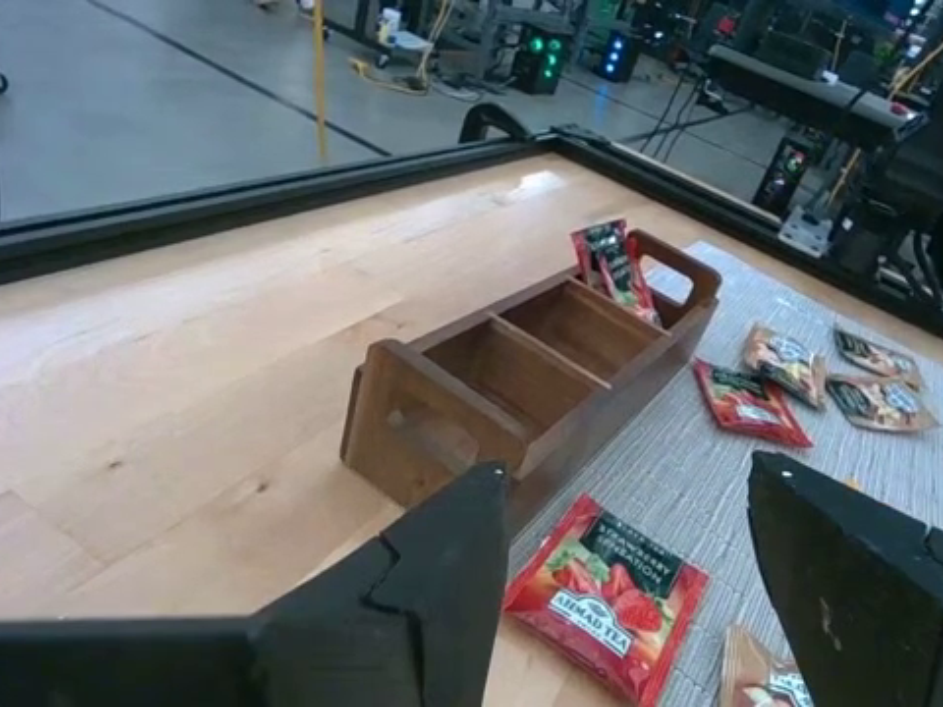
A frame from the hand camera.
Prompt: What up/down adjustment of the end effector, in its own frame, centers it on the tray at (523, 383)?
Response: Down: 2.3 inches

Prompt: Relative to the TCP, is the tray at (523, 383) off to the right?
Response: No

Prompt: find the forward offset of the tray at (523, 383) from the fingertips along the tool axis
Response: Around 7.2 inches

